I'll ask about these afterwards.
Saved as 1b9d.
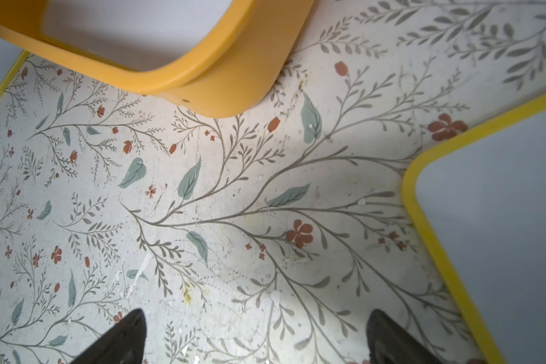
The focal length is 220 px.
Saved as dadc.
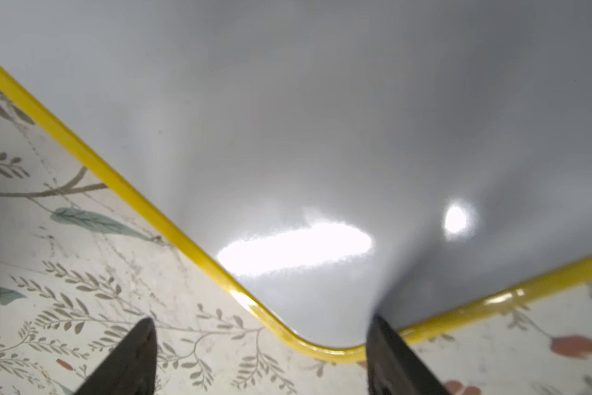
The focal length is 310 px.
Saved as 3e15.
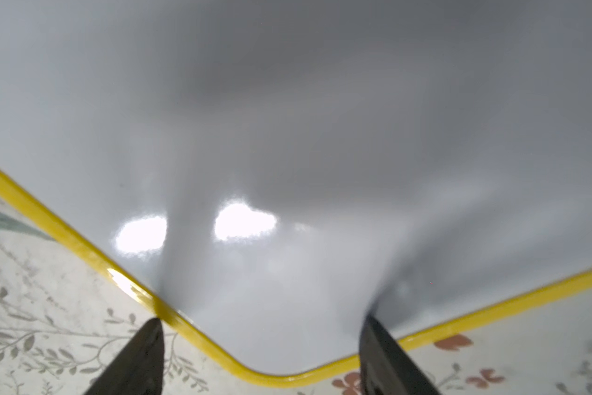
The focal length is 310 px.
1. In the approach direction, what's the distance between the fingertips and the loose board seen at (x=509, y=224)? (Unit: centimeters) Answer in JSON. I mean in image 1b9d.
{"value_cm": 2.4}
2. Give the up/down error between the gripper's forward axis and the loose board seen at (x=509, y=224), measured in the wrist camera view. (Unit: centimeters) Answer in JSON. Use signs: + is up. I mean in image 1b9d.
{"up_cm": 3.2}
